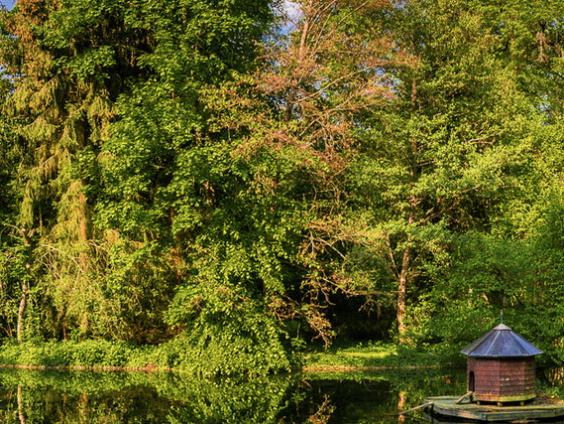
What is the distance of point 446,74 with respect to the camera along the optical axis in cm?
2342

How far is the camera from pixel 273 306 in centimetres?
2272

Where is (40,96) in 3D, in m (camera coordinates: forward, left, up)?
(25.62, 8.18, 3.92)

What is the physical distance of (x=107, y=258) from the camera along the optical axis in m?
24.0

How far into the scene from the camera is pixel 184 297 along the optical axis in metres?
22.6

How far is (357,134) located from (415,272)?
509cm

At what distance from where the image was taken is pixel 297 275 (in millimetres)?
27636

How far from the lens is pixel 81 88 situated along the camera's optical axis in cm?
2597

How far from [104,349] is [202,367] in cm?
374

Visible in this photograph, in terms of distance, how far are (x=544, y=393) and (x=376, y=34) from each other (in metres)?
12.1

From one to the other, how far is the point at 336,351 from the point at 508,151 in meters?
9.31

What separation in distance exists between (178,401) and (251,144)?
23.0ft

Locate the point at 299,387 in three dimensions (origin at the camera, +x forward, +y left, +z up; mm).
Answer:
(20558, -489, -4686)

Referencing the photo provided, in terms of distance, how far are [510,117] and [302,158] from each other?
25.7ft

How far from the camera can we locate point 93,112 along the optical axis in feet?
82.2

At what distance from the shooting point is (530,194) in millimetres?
24267

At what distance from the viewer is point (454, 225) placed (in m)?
25.7

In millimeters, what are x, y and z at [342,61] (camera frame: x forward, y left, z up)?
(22519, -1825, 4558)
